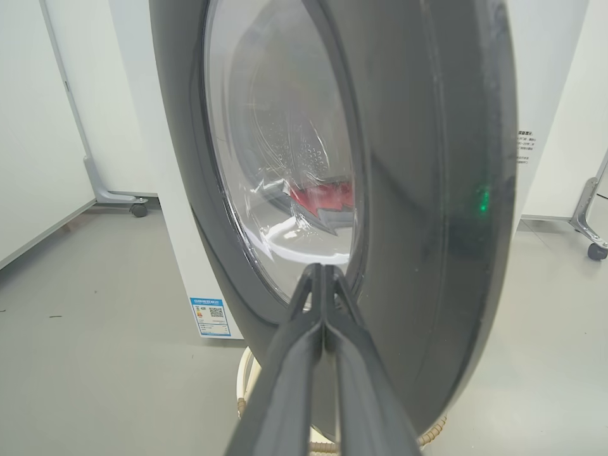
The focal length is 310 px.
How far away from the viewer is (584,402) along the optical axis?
20.10 inches

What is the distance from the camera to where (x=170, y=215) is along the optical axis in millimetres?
520

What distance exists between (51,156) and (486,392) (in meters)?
1.267

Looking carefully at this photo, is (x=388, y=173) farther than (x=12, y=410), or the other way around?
(x=12, y=410)

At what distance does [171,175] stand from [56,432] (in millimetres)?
473

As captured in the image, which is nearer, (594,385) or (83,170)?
(594,385)

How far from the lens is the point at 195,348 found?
0.673 metres

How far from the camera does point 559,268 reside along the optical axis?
2.802ft

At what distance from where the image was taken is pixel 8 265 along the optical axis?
3.130ft

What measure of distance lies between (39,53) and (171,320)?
0.836 m

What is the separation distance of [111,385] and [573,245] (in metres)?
1.333

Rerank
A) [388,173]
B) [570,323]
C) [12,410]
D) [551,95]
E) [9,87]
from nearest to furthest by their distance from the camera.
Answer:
[388,173], [551,95], [12,410], [570,323], [9,87]

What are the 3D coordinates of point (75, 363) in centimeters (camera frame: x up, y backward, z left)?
(-27.5, -65.3, 46.2)

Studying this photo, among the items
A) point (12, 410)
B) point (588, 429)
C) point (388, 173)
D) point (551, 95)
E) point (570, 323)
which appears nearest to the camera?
point (388, 173)

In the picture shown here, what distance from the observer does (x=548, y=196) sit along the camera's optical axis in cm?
96.6

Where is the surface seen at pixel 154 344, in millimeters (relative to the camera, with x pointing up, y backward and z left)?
(-249, -688, 318)

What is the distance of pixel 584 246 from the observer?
37.37 inches

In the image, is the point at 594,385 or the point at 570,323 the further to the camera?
the point at 570,323

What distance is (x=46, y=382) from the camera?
0.617 m

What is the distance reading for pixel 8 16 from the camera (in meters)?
0.784

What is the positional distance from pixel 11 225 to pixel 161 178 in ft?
2.261

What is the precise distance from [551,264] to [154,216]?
52.58 inches

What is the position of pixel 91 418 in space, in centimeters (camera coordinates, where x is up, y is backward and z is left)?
(-32.9, -55.2, 36.4)
